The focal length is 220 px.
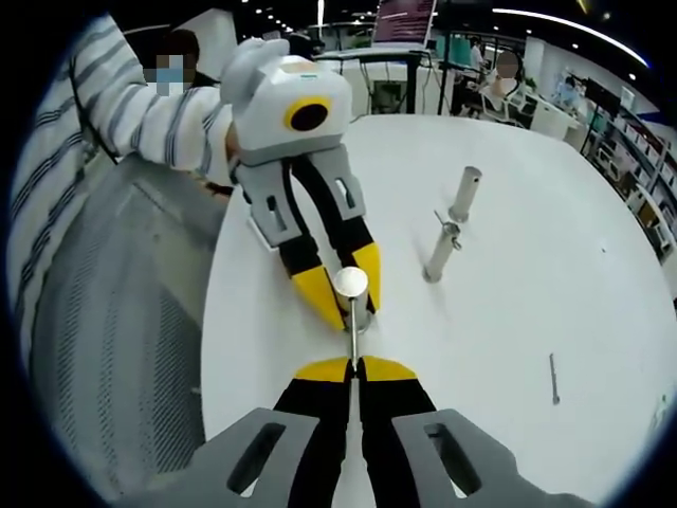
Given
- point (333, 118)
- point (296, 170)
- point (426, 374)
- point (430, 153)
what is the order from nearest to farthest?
point (333, 118)
point (426, 374)
point (296, 170)
point (430, 153)

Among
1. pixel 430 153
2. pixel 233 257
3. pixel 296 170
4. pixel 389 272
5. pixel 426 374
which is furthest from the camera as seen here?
pixel 430 153

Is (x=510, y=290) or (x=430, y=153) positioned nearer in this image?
(x=510, y=290)

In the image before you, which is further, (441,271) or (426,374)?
(441,271)

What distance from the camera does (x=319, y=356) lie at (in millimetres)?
158

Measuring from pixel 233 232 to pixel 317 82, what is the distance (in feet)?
0.673

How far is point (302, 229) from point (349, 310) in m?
0.059

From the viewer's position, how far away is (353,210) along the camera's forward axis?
155mm

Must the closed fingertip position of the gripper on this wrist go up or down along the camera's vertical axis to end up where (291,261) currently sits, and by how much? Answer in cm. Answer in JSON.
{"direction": "up", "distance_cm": 6.0}

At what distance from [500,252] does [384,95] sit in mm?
2180

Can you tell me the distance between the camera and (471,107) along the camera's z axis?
5.672 feet

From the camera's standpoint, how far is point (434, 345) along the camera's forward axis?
15.7 cm

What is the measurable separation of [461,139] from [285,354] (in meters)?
0.480

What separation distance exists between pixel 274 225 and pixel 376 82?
7.056 feet

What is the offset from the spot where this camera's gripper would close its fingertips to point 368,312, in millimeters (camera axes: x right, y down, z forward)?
(10, -23, 34)

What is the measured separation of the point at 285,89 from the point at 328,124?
1.55 inches

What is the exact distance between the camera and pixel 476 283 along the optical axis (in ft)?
0.612

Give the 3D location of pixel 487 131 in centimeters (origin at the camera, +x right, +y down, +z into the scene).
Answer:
(34.7, -32.0, 41.9)

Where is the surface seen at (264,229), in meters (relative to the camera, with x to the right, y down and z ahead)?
(-0.052, -0.018, 0.130)

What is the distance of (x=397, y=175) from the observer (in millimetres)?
290

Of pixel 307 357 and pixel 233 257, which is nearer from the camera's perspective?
pixel 307 357

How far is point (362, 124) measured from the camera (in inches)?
16.37

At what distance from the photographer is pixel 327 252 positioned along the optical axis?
0.710 ft

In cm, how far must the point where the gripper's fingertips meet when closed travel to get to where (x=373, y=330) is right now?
4.6

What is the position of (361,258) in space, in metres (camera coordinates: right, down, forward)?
(0.008, 0.000, 0.150)

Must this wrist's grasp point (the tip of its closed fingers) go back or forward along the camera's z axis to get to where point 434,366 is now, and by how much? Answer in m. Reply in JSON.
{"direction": "forward", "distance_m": 0.022}

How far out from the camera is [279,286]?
197 mm
